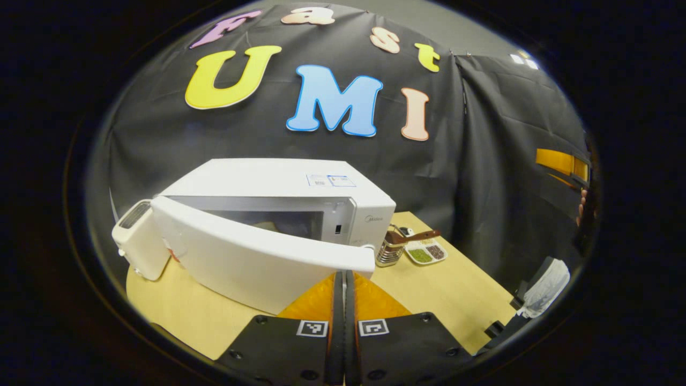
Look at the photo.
Straight-line distance, the white microwave @ (278, 187) to the wooden table @ (456, 300): 21.8 in.
Out of the wooden table @ (456, 300) and the white microwave @ (278, 187), closest to the camera is the white microwave.
Point (338, 324) appears at a camera distance of 2.6 in.
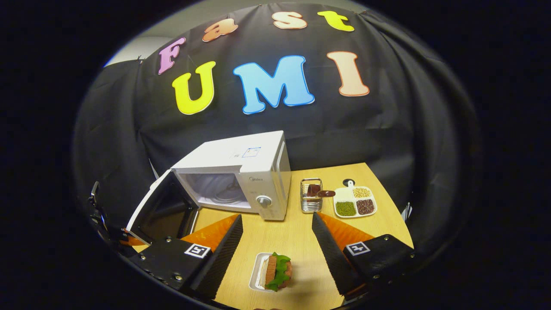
Straight-line distance, the open Midea microwave @ (241, 181) to point (308, 125): 15.8 in.
Out of point (357, 244) and the open Midea microwave @ (241, 181), closest to the camera is point (357, 244).
Point (308, 125) appears at a camera distance of 22.6 in.
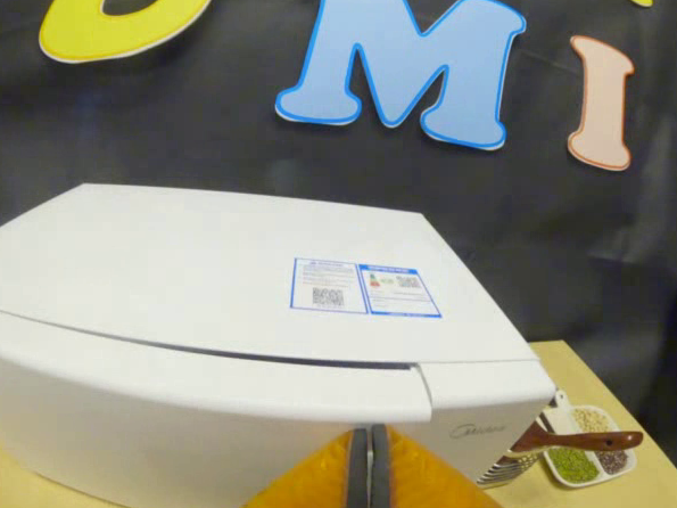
Straight-line distance, the microwave @ (184, 350) to point (289, 455): 2.9 in.
Out of point (289, 455) and point (561, 196), closest to the camera is point (289, 455).
The microwave @ (184, 350) appears at a camera distance of 6.0 in.
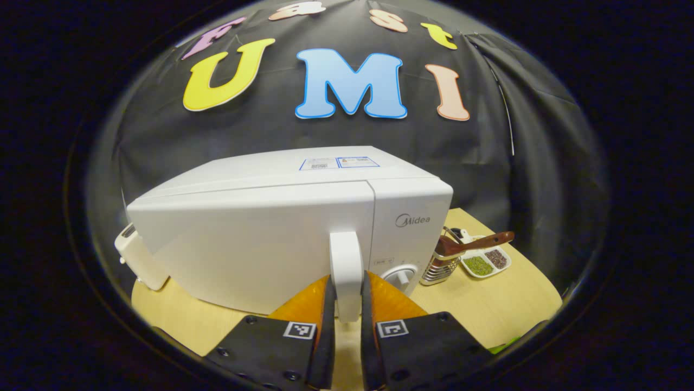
Straight-line distance, point (310, 267) to the wooden spoon @ (480, 241): 9.8 in.
Out of the wooden spoon @ (480, 241) and the white microwave @ (260, 239), closest to the camera is the white microwave.
The upright door handle @ (347, 266) appears at a camera distance of 4.2 in.
